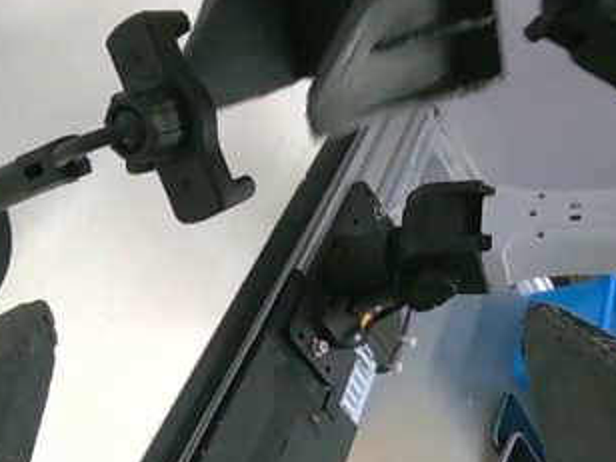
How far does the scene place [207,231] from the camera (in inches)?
22.72

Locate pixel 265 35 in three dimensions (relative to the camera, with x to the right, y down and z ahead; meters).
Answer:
(-0.020, -0.089, 0.355)

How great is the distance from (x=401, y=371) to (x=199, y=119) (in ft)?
1.648

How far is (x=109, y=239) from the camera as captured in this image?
50.4cm

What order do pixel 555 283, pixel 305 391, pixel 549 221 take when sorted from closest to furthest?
pixel 549 221, pixel 305 391, pixel 555 283

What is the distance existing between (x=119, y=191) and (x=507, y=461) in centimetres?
53.3

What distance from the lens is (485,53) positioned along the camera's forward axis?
287mm

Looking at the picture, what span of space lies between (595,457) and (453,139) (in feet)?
2.701

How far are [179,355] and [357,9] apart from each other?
327mm

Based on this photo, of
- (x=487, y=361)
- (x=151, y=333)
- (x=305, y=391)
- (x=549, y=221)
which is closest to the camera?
(x=151, y=333)

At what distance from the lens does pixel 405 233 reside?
0.608m

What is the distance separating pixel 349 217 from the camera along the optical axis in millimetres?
709

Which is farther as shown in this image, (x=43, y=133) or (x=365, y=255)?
(x=365, y=255)

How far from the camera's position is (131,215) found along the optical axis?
52.2 cm

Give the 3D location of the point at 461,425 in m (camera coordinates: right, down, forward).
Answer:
(0.154, 0.196, 0.796)

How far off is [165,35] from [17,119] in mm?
225

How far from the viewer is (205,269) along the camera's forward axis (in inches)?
22.33

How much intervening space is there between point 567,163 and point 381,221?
0.276m

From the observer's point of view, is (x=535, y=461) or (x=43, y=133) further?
(x=535, y=461)

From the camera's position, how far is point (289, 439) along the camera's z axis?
589 millimetres

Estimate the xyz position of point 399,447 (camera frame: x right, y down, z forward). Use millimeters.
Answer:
(81, 193, 702)

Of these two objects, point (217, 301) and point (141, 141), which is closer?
point (141, 141)

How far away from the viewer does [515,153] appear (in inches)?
35.82
